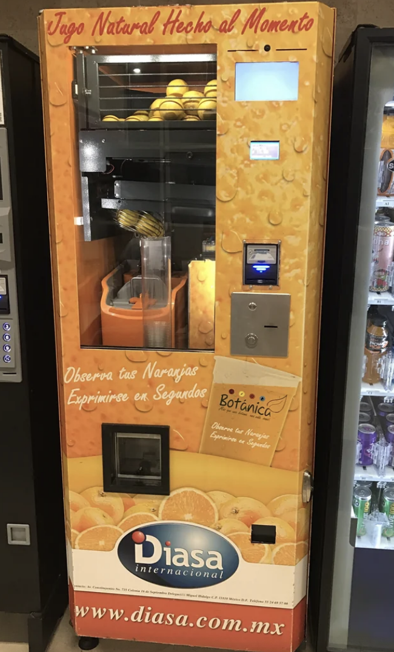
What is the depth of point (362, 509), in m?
2.080
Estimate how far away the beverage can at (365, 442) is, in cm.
203.5
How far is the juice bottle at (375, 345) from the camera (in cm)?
200.2
